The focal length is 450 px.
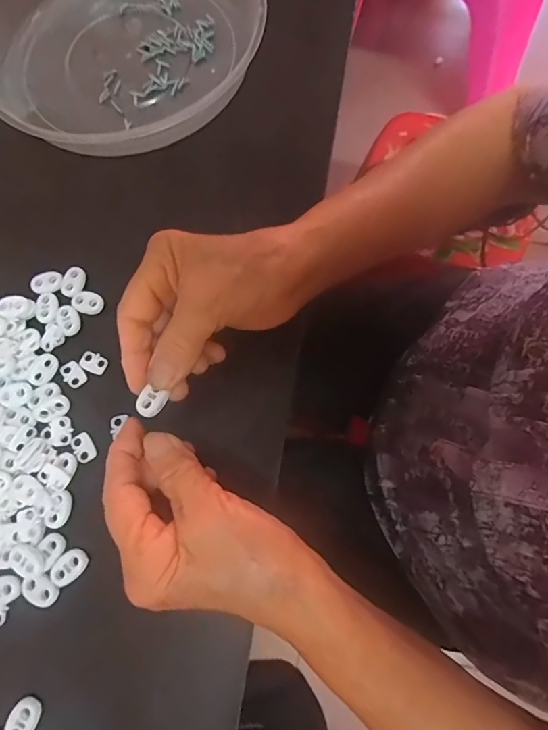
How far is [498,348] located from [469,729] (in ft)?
0.72

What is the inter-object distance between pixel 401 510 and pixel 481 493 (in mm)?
114

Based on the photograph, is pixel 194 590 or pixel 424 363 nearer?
pixel 194 590

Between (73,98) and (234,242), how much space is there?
0.836ft

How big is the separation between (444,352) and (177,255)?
9.26 inches

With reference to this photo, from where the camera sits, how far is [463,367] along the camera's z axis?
34.1 cm

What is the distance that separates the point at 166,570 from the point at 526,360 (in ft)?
0.73

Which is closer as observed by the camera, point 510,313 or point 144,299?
point 144,299

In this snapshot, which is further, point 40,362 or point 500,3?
point 500,3

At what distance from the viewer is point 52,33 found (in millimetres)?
384

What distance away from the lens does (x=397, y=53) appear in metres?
1.37

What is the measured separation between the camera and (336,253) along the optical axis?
0.25 m

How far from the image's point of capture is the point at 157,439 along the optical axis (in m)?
0.25

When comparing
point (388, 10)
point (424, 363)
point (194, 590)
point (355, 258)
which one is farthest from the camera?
point (388, 10)

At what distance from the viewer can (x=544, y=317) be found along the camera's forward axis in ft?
0.85

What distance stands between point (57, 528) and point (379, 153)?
2.303ft

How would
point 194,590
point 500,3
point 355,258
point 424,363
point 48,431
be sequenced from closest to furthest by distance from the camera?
point 194,590 < point 355,258 < point 48,431 < point 424,363 < point 500,3

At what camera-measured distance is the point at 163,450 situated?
0.789 feet

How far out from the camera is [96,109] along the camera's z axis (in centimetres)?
36.0

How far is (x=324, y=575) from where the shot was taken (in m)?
0.23

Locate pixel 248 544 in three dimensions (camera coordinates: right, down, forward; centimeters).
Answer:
(-1.2, 8.0, 20.8)

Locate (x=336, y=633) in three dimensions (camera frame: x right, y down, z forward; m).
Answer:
(0.029, 0.123, 0.218)

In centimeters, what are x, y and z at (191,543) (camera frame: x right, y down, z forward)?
(-3.7, 7.9, 20.5)
